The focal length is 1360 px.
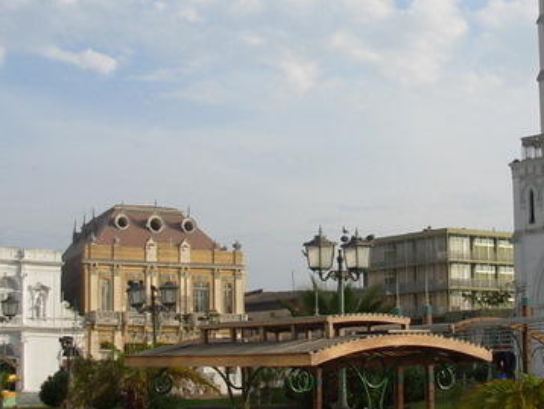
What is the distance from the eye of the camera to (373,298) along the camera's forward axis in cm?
4783

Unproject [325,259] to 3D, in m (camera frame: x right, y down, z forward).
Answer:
(0.88, 0.89, 22.12)

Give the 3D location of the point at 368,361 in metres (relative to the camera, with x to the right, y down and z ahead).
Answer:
(1.31, 2.11, 18.33)

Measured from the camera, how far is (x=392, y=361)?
1893 centimetres

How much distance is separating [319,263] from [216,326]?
2224 mm

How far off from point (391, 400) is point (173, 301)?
1206cm

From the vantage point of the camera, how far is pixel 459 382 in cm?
4281

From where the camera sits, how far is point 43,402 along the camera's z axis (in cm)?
5567

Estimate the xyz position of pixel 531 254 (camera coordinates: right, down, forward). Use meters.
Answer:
(11.79, 2.29, 61.28)

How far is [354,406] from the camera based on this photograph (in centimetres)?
3722

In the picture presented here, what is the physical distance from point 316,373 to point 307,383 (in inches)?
124

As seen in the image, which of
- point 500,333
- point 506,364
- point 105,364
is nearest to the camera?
point 105,364

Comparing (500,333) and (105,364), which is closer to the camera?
(105,364)

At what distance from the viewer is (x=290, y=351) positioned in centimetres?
1564

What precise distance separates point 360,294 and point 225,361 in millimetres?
33199

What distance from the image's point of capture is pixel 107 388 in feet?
63.9

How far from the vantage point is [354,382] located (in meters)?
36.3

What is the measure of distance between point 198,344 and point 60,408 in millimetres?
33916

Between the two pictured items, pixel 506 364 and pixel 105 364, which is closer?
pixel 105 364

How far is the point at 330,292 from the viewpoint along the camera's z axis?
49713mm

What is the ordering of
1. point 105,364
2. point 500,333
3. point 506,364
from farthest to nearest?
point 500,333 → point 506,364 → point 105,364

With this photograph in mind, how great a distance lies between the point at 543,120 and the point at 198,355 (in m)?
48.2
